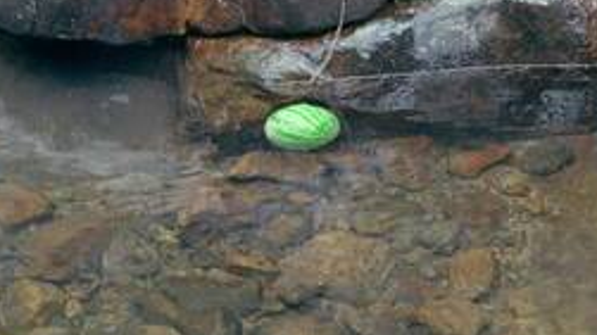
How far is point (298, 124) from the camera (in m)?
3.17
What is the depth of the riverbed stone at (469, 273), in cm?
289.6
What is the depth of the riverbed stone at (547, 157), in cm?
317.8
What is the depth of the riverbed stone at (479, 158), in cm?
318.9
